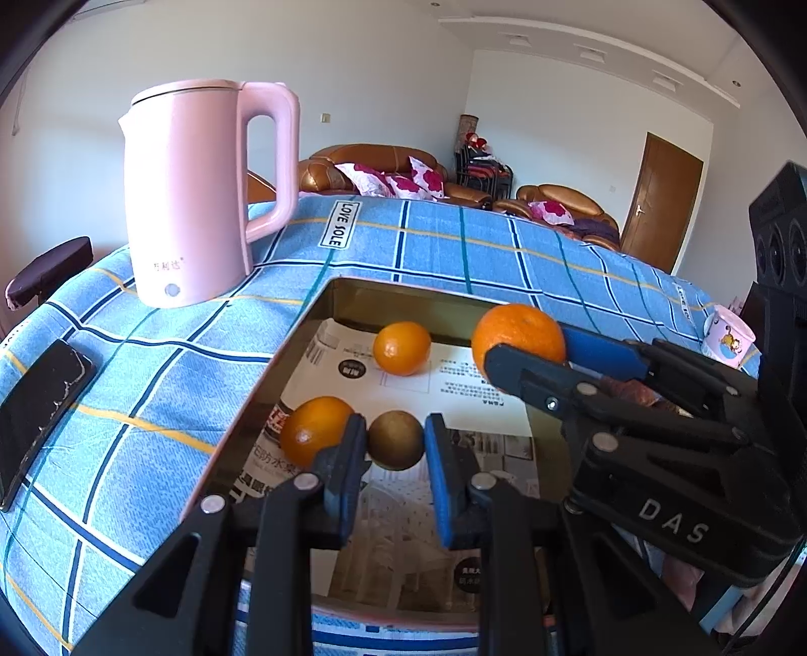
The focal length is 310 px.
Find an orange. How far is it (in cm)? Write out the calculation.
Position in the image: (402, 347)
Edges: (372, 348), (429, 348)
Apparent size = 429 - 372 = 57 px
True size ≈ 3.6 cm
Depth = focal length · true size / apparent size = 310 · 3.6 / 57 = 19.6 cm
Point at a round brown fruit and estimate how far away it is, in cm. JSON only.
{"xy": [396, 433], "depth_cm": 11.7}
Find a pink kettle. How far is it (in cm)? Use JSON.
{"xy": [191, 235], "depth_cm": 22.0}
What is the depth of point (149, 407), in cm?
14.1
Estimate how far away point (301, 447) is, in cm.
12.9
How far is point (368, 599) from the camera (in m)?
0.095
